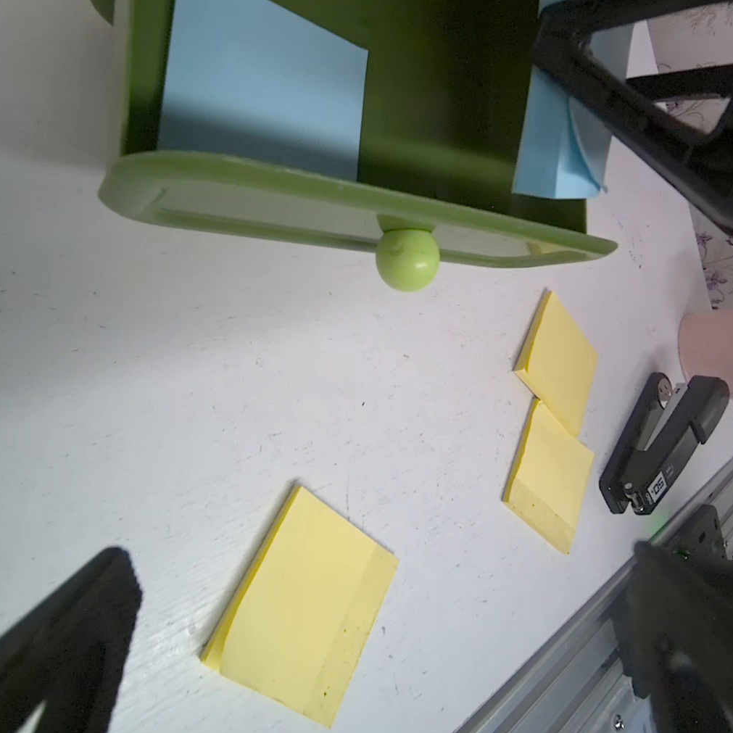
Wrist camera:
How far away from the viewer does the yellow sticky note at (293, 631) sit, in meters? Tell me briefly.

Looking through the camera, the yellow sticky note at (293, 631) is about 0.231 m away.

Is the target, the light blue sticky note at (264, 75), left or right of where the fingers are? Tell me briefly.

The light blue sticky note at (264, 75) lies to the gripper's left.

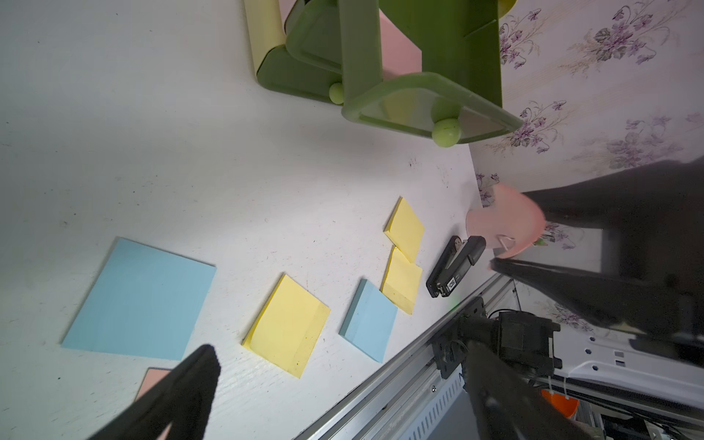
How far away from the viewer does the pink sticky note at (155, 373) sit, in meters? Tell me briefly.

Looking through the camera, the pink sticky note at (155, 373) is about 0.200 m away.

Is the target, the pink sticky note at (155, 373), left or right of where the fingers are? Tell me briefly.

The pink sticky note at (155, 373) lies to the gripper's left.

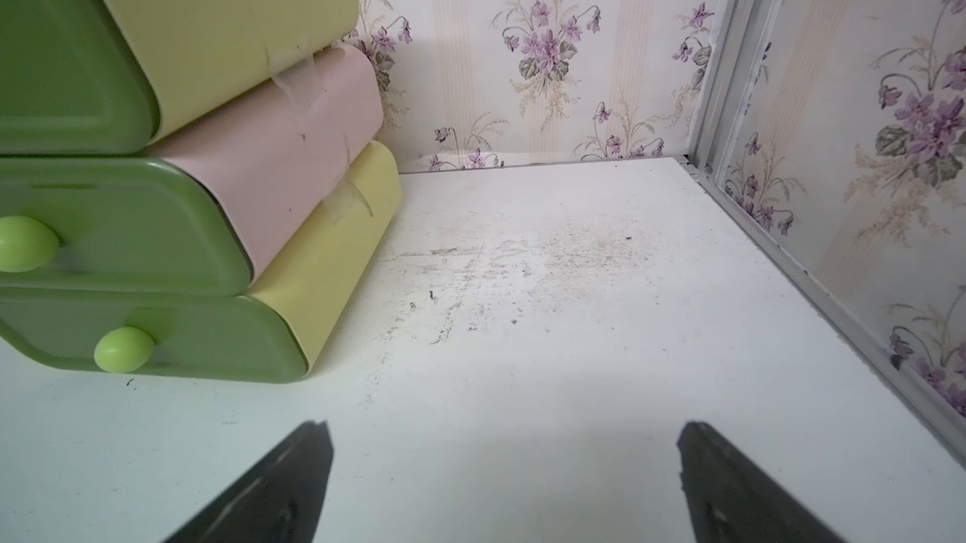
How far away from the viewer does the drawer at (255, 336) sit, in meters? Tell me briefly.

Looking through the camera, the drawer at (255, 336) is about 0.209 m away.

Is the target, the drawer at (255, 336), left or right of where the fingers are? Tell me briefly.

The drawer at (255, 336) lies to the gripper's left.

